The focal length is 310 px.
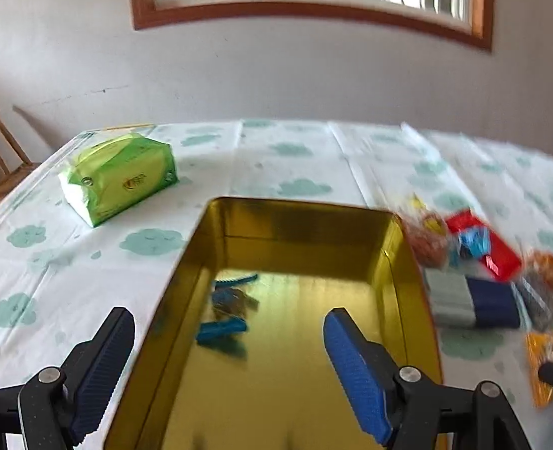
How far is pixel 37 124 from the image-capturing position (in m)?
1.166

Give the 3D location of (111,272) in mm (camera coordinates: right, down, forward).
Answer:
(-157, 46, 263)

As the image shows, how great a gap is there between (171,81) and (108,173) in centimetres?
98.5

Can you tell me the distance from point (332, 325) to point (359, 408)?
0.035 metres

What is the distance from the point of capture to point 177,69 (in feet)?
3.568

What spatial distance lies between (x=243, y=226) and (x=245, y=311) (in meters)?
0.086

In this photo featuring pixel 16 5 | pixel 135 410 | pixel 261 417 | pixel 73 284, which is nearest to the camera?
pixel 135 410

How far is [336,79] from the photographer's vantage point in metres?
1.128

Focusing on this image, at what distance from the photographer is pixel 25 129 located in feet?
3.836

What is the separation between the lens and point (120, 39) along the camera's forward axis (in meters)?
0.989

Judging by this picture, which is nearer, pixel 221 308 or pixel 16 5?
pixel 221 308

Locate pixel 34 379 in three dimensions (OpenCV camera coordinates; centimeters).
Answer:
(-6.3, 4.2, 5.6)

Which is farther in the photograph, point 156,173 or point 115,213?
point 156,173

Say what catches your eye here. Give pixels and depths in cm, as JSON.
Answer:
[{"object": "worktop", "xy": [4, 272], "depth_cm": 24.6}, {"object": "green tissue pack", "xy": [120, 179], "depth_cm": 32.3}, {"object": "gold-lined tin", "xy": [406, 292], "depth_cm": 22.5}]

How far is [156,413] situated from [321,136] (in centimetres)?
48.8

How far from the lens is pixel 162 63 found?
42.06 inches

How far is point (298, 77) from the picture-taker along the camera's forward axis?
44.23 inches

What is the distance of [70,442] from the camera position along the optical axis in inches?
1.77
